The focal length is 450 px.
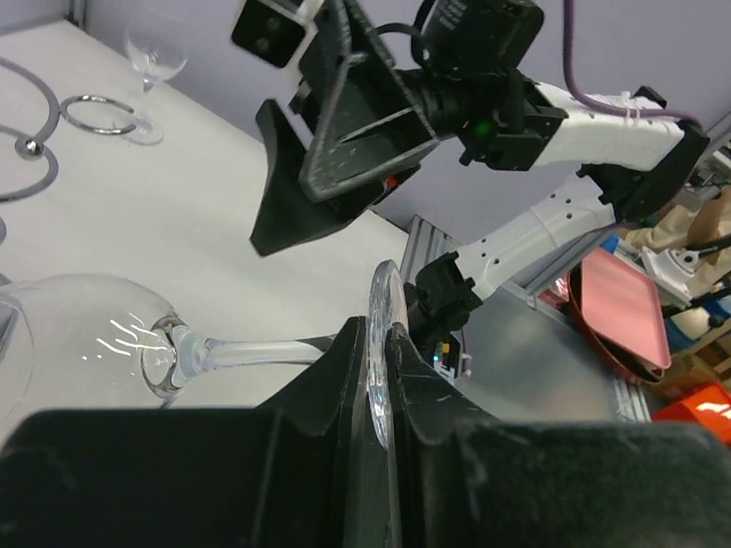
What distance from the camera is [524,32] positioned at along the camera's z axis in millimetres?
294

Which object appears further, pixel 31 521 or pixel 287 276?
pixel 287 276

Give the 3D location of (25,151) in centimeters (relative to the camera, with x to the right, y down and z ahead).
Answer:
(-43.1, -15.4, 55.1)

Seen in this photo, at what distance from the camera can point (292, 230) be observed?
0.871 feet

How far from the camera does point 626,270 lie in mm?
1117

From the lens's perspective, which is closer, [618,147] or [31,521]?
[31,521]

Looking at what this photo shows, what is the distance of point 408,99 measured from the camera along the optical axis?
23.6 centimetres

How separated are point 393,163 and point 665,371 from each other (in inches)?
38.44

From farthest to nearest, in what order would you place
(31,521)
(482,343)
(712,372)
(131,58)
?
1. (712,372)
2. (482,343)
3. (131,58)
4. (31,521)

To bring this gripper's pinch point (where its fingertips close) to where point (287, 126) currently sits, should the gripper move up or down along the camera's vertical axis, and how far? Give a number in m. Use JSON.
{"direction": "up", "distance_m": 0.119}

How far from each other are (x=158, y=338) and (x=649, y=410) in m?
0.929

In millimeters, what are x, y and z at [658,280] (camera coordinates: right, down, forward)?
(830, 16, 1278)

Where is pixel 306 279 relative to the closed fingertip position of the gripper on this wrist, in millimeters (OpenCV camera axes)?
(-96, -13, 507)

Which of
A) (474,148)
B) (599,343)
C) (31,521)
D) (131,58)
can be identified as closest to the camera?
(31,521)

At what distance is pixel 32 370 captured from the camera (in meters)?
0.387

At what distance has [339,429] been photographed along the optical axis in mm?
83

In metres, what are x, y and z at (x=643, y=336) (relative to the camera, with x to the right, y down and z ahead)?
(0.589, 0.133, 0.957)

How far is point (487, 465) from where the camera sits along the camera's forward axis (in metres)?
0.035

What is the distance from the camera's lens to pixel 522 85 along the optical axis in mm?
329

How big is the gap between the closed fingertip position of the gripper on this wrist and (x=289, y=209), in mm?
143

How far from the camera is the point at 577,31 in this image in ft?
2.104

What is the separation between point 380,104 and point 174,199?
474 mm

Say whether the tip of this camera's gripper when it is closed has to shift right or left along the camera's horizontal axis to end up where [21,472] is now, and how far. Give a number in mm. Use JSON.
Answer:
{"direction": "left", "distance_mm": 26}

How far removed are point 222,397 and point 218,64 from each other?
62.3 cm

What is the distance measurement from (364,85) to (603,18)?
0.570 metres

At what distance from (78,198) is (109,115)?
18.6 centimetres

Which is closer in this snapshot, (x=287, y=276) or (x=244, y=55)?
(x=287, y=276)
